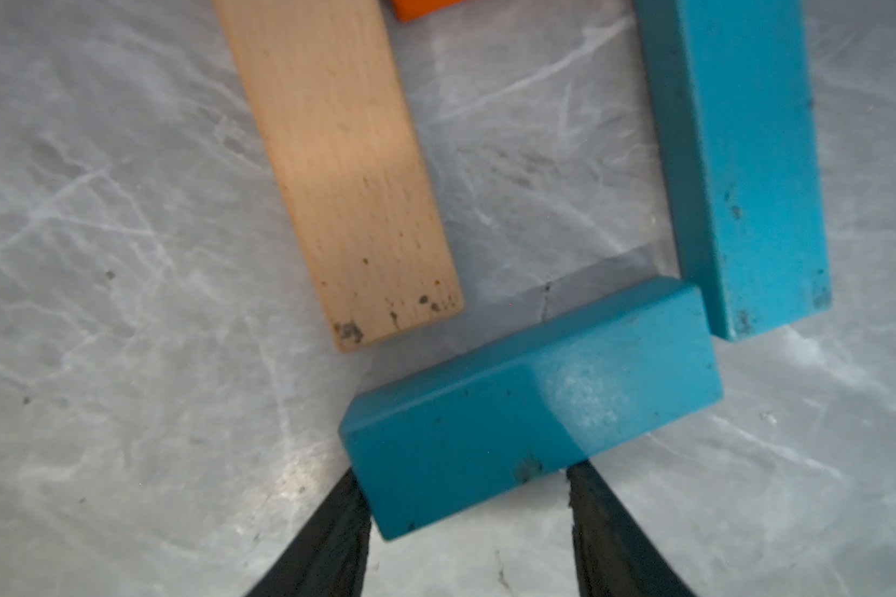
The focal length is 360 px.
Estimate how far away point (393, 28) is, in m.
0.084
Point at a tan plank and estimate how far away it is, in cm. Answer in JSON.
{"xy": [298, 7], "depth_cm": 6.8}
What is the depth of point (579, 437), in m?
0.086
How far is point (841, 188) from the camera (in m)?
0.104
